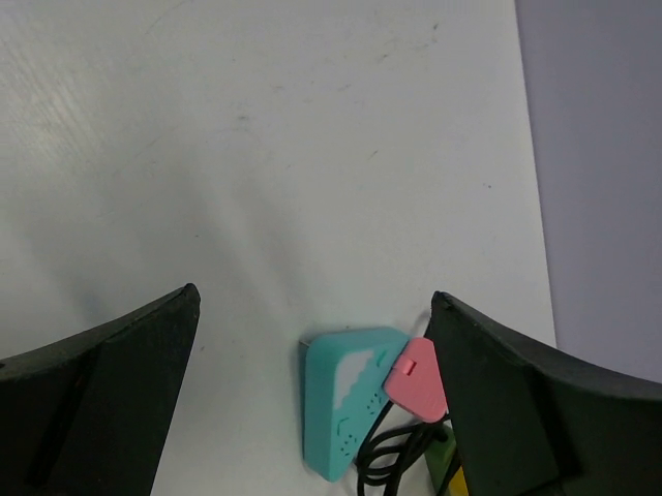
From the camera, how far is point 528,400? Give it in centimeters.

7.6 cm.

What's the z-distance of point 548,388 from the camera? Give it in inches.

2.7 in.

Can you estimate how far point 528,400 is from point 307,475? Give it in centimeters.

34.7 cm.

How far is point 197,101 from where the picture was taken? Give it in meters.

0.257 m.

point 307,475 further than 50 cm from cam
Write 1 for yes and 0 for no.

0

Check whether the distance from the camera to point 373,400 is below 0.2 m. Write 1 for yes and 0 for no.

0

